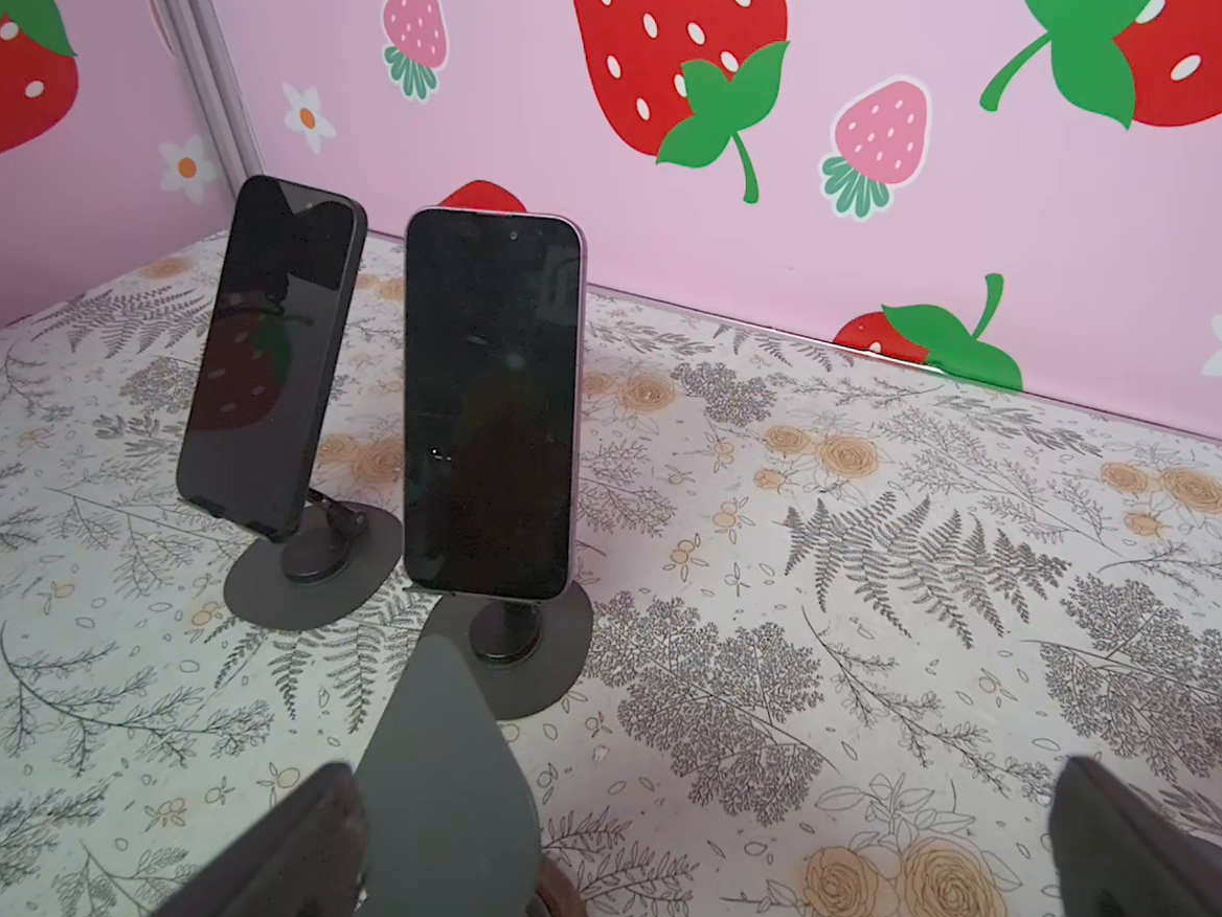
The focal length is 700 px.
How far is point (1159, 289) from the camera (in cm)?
48.1
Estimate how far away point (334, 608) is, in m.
0.354
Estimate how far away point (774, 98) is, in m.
0.521
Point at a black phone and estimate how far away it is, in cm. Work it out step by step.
Location: (492, 268)
Edges: (489, 595), (496, 212)
Apparent span = sqrt((496 - 489)^2 + (595 - 212)^2) = 383 px
Actual span: about 14.6 cm
Depth = focal length * actual span / apparent span = 700 * 14.6 / 383 = 26.7 cm
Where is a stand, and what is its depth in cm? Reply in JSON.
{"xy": [296, 582], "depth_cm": 36.5}
